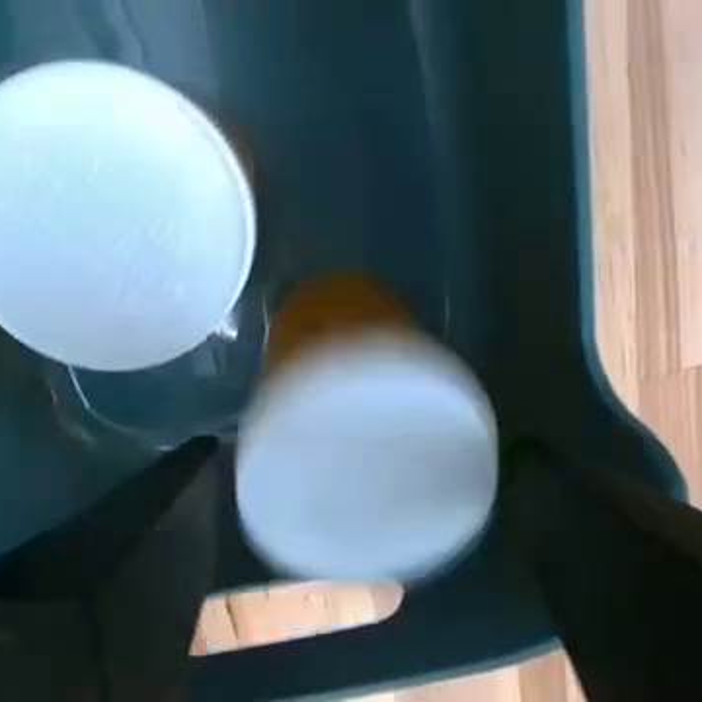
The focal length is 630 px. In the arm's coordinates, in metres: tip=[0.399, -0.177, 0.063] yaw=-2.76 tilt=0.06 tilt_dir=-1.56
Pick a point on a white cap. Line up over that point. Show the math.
White cap: at (363, 468)
Going straight down, the gripper lands at: (375, 456)
Gap right in the image ~ -0.004 m
Gap up in the image ~ 0.007 m
Image right, in the arm's axes = (cos(yaw), sin(yaw)) = (cos(-2.76), sin(-2.76)) = (-0.928, -0.372)
Image up, in the arm's axes = (-sin(yaw), cos(yaw)) = (0.372, -0.928)
Move = gap right * image right + gap up * image up = -0.004 * (-0.928, -0.372) + 0.007 * (0.372, -0.928) = (0.006, -0.005) m
Target = tip + move = (0.399, -0.177) + (0.006, -0.005) = (0.405, -0.182) m
Distance to move = sqrt(0.006**2 + (-0.005)**2) = 0.008 m
Lined up before moving (within 0.02 m)? 0.008 < 0.02, so yes
